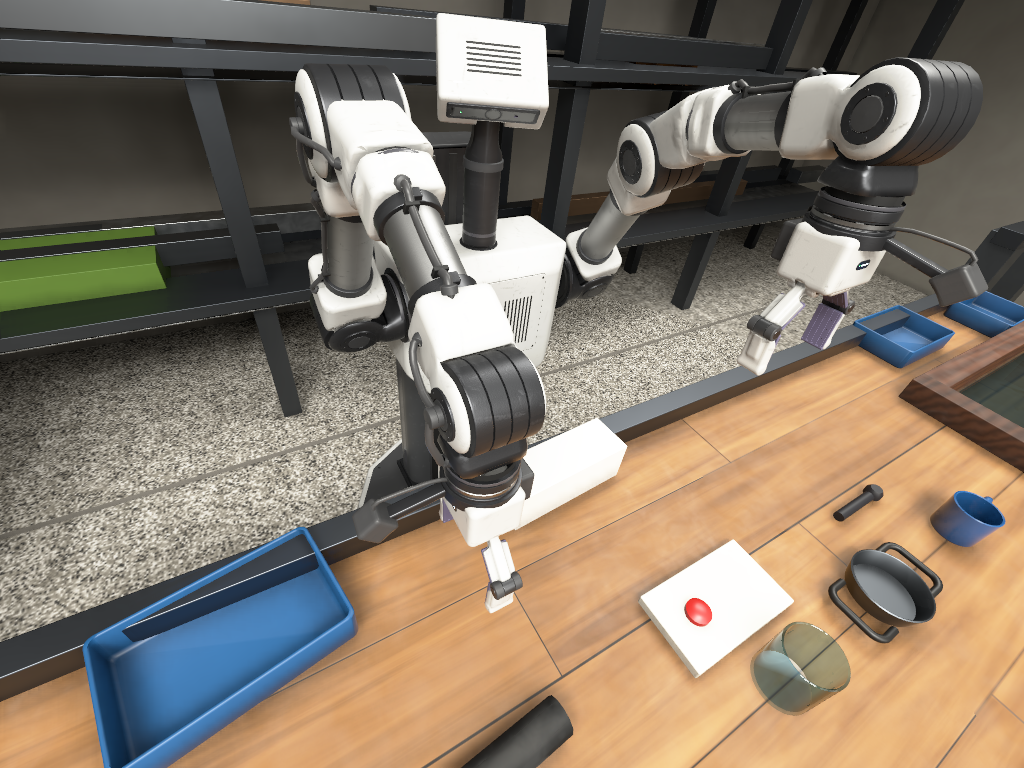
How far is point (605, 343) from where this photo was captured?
8.346ft

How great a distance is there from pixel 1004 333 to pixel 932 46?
2.489 metres

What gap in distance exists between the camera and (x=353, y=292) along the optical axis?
0.674 m

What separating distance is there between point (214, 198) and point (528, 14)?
165.4cm

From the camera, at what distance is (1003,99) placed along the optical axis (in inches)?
113.77

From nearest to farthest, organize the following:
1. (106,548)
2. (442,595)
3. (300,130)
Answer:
1. (300,130)
2. (442,595)
3. (106,548)

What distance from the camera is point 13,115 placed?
157.6cm

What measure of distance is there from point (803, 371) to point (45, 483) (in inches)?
90.56

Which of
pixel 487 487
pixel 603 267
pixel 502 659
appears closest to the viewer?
pixel 487 487

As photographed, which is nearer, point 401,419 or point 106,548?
point 401,419

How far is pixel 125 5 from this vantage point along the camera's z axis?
1.023 metres

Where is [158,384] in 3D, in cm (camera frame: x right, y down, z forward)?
(-148.9, 0.2, 196.9)

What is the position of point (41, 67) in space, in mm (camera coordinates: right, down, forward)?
(-1062, -714, 1055)

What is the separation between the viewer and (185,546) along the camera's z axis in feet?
4.761

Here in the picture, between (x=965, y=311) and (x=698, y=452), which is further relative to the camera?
(x=965, y=311)

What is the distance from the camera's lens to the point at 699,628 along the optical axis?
0.564 meters

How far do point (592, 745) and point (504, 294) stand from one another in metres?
0.650

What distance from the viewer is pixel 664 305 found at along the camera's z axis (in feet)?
9.630

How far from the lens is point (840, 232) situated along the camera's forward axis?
0.379 meters

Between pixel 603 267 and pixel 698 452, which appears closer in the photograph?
pixel 698 452

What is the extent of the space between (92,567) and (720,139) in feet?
6.162

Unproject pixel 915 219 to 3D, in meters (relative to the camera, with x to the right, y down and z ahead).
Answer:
(2.942, -1.199, 3.408)

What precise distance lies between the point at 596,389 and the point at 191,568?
5.529 feet
